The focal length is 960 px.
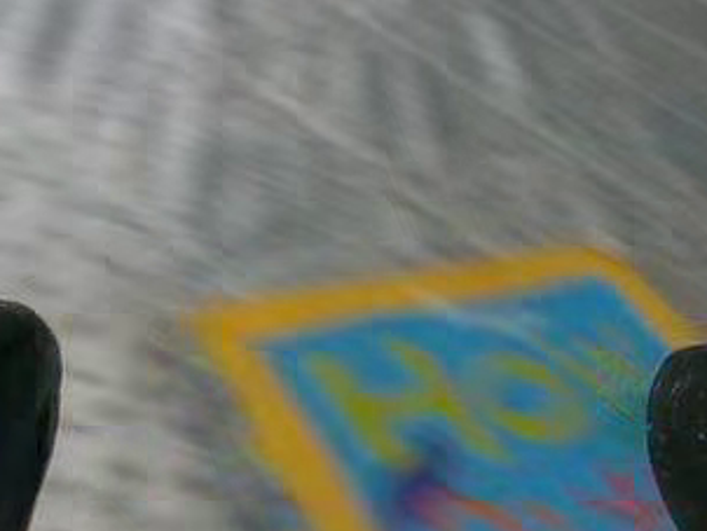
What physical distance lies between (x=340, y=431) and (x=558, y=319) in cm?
9.8

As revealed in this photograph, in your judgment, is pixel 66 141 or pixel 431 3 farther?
pixel 431 3

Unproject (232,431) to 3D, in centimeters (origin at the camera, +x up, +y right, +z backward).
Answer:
(-4.3, -3.1, -24.1)

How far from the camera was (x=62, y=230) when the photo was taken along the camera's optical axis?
0.937 feet

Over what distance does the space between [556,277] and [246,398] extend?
0.431 ft

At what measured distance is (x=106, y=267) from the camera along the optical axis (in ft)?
0.911

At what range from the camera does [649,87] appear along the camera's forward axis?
499 mm

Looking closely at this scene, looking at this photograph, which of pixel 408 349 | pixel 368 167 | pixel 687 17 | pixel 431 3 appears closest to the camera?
pixel 408 349

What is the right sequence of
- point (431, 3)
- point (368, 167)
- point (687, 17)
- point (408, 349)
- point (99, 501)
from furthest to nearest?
1. point (687, 17)
2. point (431, 3)
3. point (368, 167)
4. point (408, 349)
5. point (99, 501)

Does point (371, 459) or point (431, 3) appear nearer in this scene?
point (371, 459)

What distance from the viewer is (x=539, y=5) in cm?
54.5

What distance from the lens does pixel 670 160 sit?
44.2 centimetres

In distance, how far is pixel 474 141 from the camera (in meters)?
0.400

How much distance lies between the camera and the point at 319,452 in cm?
23.9

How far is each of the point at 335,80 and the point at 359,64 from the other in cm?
2.3

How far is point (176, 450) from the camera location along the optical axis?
232mm

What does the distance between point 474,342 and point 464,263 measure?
0.045m

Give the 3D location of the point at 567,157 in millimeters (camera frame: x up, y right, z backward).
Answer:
(45, 91, -412)

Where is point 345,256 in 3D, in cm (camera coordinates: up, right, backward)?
(0.3, -0.3, -31.2)

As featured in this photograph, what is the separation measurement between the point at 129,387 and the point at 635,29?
1.377 feet

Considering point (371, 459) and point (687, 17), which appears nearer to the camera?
point (371, 459)

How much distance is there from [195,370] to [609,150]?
24.7cm

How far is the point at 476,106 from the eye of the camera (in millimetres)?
425
